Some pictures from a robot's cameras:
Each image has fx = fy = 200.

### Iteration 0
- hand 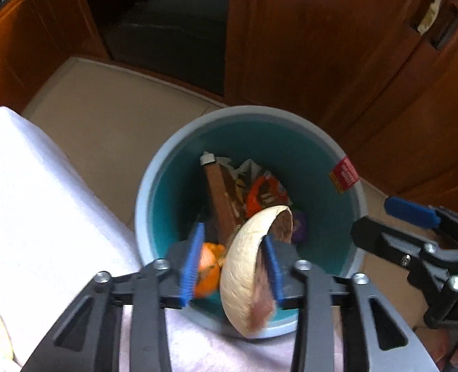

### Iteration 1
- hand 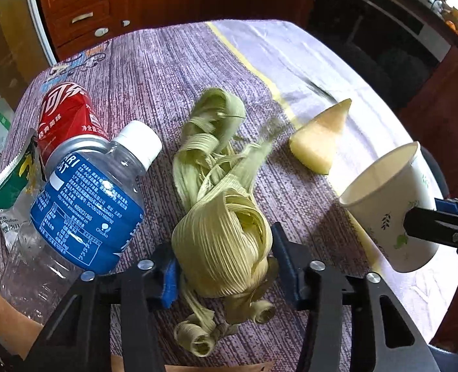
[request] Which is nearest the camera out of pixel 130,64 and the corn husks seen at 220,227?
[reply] The corn husks seen at 220,227, I think.
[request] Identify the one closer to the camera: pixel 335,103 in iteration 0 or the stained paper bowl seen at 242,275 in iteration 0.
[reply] The stained paper bowl seen at 242,275 in iteration 0 is closer to the camera.
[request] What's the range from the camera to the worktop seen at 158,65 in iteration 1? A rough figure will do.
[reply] Close to 20 centimetres.
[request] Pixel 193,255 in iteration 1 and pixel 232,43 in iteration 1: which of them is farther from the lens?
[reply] pixel 232,43 in iteration 1
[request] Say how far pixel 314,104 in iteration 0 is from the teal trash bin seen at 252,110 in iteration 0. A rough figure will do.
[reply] Somewhere around 33 centimetres.
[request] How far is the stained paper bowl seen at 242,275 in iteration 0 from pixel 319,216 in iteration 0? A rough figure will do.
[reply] 21 centimetres
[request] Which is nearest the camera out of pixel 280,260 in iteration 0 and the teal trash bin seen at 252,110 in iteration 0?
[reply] pixel 280,260 in iteration 0
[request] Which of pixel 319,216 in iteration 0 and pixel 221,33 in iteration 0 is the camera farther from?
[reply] Pixel 221,33 in iteration 0 is further away.
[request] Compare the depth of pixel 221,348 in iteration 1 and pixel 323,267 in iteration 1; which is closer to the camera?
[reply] Pixel 323,267 in iteration 1.
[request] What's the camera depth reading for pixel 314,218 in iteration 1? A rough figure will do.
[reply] Around 15 centimetres.
